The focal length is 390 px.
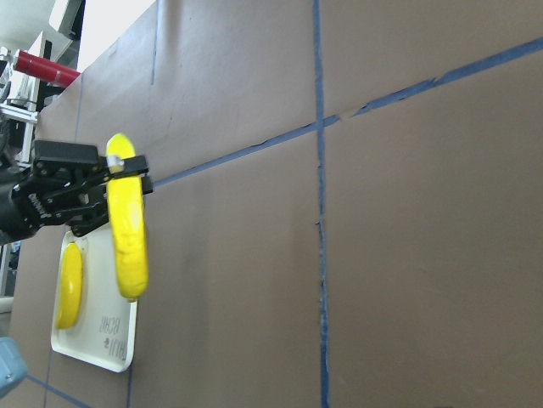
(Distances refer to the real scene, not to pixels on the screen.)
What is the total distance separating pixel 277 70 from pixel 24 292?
3.480ft

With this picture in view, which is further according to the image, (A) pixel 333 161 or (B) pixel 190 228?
(B) pixel 190 228

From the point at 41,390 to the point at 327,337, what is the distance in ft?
2.81

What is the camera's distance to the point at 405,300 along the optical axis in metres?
0.34

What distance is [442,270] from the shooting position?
324 millimetres

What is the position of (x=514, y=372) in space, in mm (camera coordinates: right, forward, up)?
(172, 277, -121)

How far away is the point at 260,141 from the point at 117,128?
1.529 feet

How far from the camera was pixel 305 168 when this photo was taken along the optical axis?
446 millimetres

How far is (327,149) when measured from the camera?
428 mm

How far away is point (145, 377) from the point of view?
2.010 ft

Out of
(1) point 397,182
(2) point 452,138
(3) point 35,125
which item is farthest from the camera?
(3) point 35,125

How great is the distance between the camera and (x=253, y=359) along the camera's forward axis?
0.46 meters

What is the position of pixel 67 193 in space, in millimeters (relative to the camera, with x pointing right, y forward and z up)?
(-223, 427, 10)

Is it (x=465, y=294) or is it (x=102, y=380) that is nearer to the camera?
(x=465, y=294)

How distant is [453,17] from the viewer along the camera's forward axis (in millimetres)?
351

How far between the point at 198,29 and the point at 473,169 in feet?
1.73

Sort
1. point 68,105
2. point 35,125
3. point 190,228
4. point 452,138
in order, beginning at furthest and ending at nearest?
point 35,125 > point 68,105 > point 190,228 > point 452,138

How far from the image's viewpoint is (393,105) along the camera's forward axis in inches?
14.96

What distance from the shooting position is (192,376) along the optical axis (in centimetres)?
53.3

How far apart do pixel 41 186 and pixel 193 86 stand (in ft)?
1.03

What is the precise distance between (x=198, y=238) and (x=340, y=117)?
0.28m

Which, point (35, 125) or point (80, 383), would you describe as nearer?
point (80, 383)

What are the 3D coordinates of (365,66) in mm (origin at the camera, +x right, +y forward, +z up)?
(97, 410, 142)
